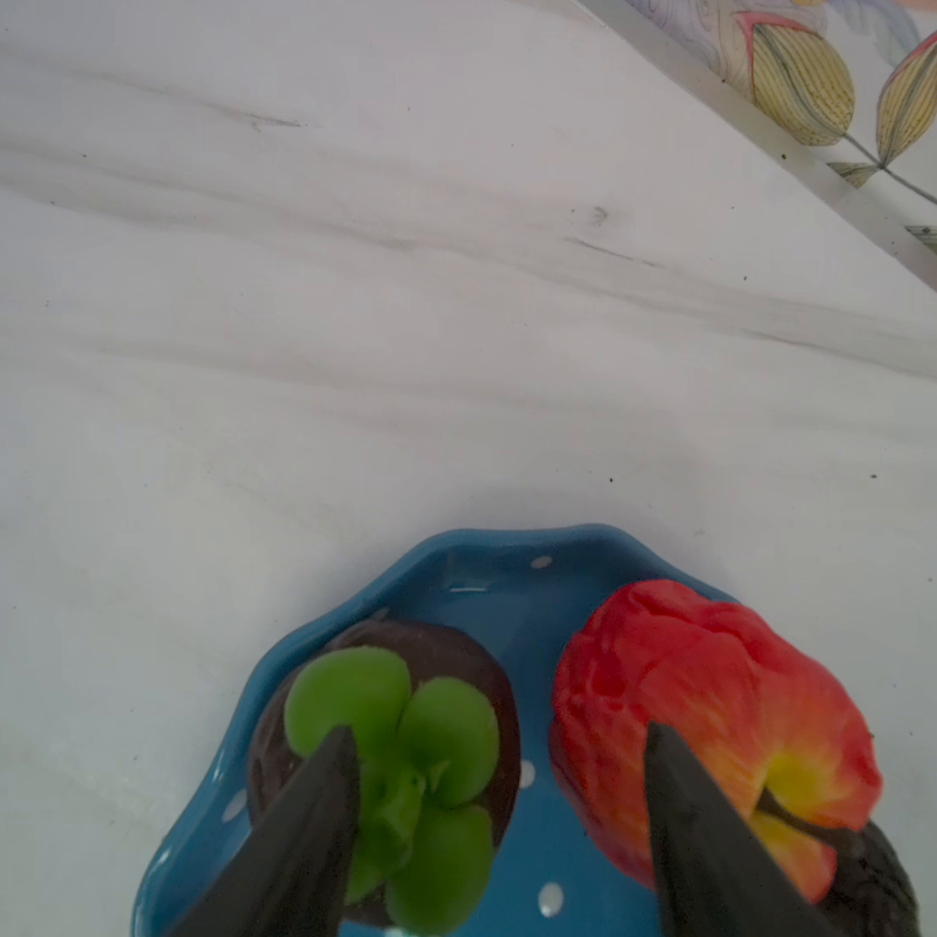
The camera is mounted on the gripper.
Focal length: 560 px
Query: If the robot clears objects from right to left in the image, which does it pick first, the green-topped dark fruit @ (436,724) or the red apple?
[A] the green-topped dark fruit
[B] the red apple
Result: B
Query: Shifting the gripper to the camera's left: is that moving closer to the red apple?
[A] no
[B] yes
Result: A
